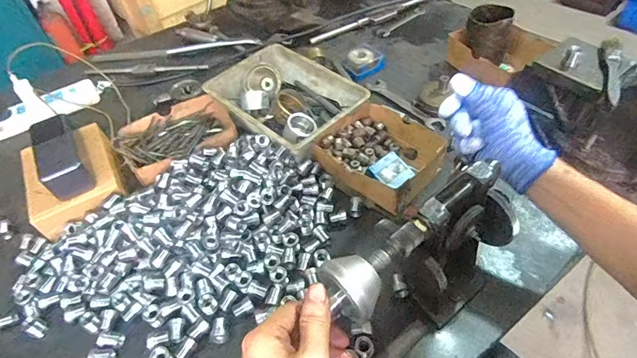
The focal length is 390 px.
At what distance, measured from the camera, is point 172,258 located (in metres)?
0.497

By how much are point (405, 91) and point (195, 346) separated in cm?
55.0

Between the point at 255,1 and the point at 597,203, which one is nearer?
the point at 597,203

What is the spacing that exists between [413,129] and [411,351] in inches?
12.78

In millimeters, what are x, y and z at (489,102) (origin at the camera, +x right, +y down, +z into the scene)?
(177, -79, 406)

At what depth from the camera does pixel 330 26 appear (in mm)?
889

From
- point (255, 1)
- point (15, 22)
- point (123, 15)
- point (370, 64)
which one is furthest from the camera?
point (123, 15)

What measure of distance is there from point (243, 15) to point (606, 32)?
1.993 meters

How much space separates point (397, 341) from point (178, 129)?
19.09 inches

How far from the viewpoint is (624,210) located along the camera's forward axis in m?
0.375

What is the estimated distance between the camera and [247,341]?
267mm

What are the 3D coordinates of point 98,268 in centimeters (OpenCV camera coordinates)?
(-28.2, 11.5, 50.3)

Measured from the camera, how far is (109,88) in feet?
2.634

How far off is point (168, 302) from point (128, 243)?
9.9cm

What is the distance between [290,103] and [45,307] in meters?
0.454

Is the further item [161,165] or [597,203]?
[161,165]

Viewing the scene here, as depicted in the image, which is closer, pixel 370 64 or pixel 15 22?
pixel 370 64

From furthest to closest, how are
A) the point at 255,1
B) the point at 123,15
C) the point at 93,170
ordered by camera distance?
the point at 123,15 → the point at 255,1 → the point at 93,170

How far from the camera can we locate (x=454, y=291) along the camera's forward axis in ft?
1.506

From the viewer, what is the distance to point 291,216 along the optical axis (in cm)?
54.6

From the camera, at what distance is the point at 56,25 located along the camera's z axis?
6.451 ft

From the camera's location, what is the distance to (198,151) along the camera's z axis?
23.41 inches

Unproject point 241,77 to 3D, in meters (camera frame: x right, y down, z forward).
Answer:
(-0.140, -0.184, 0.711)
